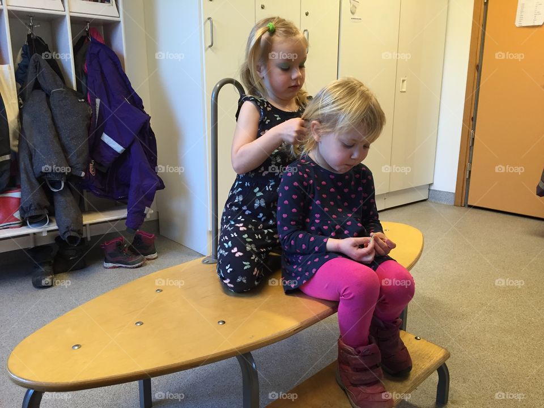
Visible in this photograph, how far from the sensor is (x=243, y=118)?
1.23m

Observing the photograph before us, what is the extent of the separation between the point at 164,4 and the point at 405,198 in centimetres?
242

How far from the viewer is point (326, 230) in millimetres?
1113

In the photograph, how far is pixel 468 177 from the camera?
3.55 m

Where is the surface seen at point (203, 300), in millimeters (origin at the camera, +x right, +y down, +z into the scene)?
(-174, 246, 1076)

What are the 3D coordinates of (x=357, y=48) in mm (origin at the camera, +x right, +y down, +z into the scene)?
(590, -1076, 2922)

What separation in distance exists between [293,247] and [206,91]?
54.2 inches

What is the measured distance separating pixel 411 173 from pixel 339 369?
9.11 ft

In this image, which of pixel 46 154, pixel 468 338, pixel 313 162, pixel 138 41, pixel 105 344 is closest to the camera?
pixel 105 344

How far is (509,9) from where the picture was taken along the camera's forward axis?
3115 millimetres

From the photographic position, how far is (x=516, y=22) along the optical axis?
310cm

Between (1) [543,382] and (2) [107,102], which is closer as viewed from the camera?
(1) [543,382]

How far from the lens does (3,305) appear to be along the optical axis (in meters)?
1.90

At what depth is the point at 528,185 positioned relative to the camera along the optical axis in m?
3.24

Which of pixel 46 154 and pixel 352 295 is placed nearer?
pixel 352 295

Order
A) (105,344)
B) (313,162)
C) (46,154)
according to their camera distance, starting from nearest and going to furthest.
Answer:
(105,344), (313,162), (46,154)

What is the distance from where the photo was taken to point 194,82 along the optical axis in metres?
2.26

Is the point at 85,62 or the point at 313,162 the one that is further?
the point at 85,62

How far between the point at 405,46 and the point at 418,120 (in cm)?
62

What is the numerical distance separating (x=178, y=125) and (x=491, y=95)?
8.07 ft

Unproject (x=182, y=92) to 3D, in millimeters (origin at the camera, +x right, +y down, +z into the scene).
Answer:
(-502, -627, 2377)

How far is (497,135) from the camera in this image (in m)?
3.35

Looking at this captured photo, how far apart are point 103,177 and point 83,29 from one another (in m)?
0.87
